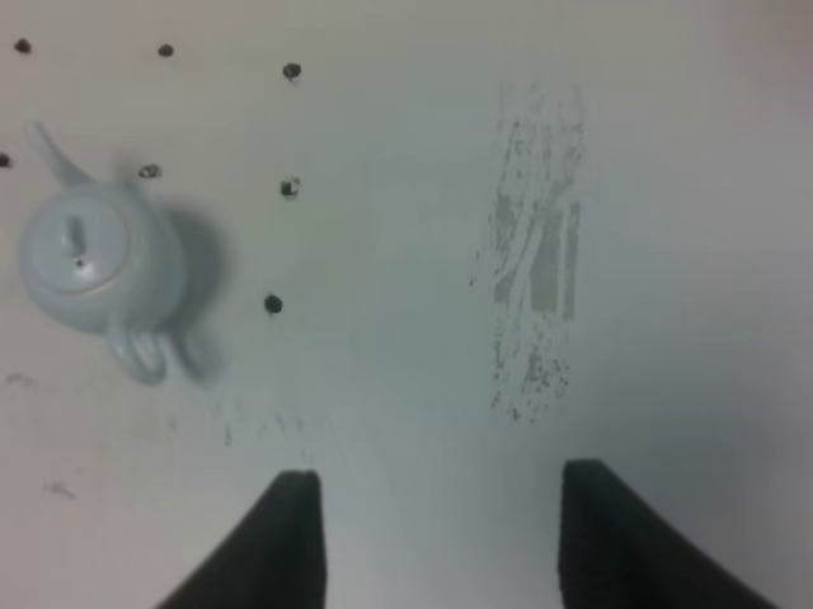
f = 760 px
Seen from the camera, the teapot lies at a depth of 341 millimeters.
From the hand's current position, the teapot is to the left.
